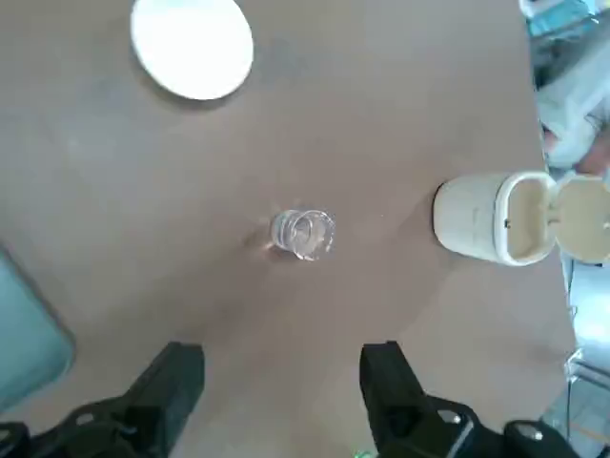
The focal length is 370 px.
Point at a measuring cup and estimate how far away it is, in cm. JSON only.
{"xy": [302, 234], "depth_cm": 50.2}
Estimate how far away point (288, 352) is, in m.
0.516
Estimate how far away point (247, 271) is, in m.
0.476
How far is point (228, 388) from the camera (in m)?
0.481
